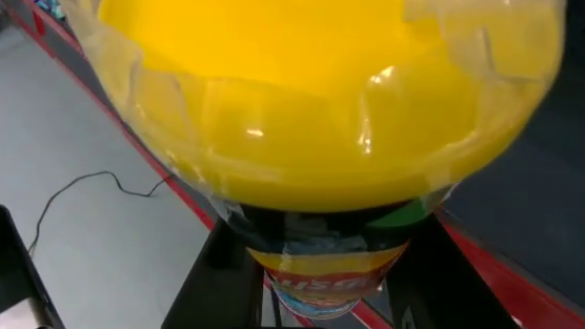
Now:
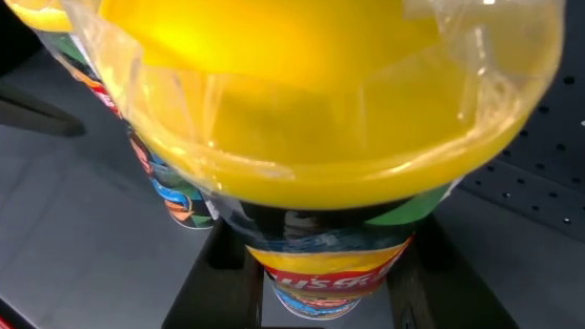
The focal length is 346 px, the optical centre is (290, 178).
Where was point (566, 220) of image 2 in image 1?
out of view
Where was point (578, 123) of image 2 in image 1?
out of view
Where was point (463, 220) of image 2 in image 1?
out of view
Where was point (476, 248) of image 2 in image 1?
out of view
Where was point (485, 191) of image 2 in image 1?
out of view
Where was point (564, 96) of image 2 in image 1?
out of view
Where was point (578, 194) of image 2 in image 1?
out of view
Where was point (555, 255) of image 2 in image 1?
out of view
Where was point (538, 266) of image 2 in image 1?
out of view
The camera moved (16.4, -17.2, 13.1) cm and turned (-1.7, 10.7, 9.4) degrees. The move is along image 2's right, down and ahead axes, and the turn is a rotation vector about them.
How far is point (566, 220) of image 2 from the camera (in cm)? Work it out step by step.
Same point in image 1: out of view, so can't triangulate
Depth ≈ 27.4 cm
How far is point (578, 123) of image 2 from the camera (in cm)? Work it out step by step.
Same point in image 1: out of view, so can't triangulate
Depth ≈ 21.1 cm
